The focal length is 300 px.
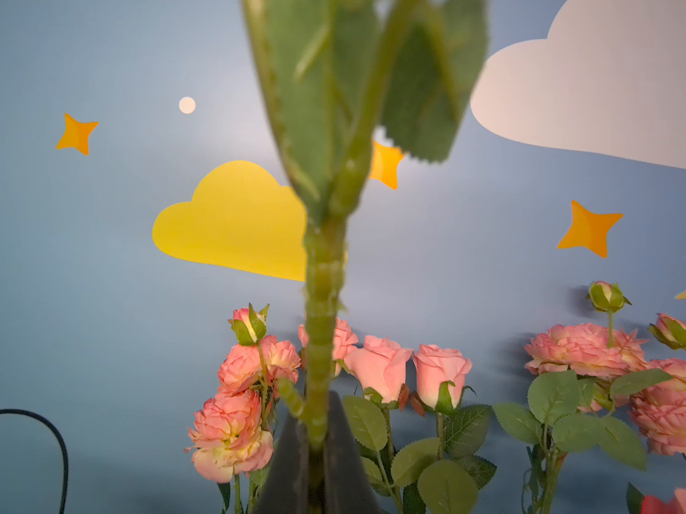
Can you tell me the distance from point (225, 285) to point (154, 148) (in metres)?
0.195

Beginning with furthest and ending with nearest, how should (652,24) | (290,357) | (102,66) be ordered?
1. (652,24)
2. (102,66)
3. (290,357)

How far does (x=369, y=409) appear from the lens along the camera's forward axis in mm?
279

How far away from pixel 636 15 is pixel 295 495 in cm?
58.5

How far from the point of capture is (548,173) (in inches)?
15.76

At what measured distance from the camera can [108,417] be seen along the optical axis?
38.2 cm

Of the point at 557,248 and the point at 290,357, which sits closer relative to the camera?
the point at 290,357

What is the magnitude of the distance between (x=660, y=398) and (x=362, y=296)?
0.938ft

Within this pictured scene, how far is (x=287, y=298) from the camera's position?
389 millimetres

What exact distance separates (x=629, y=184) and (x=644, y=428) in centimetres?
25.3

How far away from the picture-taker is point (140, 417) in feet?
1.255

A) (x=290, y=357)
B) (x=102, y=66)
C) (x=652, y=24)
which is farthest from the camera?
(x=652, y=24)

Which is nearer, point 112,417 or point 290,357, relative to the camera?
point 290,357

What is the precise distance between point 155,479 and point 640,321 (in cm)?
64.0

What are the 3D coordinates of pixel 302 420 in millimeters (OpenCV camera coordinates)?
(-11, 39, 78)

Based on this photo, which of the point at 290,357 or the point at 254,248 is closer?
the point at 290,357

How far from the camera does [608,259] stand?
0.407 metres

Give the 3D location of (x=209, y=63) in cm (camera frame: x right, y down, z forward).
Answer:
(-17.6, -23.6, 36.8)

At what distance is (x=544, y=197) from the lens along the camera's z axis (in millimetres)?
401

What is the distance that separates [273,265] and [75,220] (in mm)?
279

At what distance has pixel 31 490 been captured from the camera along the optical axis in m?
0.382

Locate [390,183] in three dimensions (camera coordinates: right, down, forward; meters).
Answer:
(0.057, -0.088, 0.388)

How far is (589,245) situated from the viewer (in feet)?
1.329
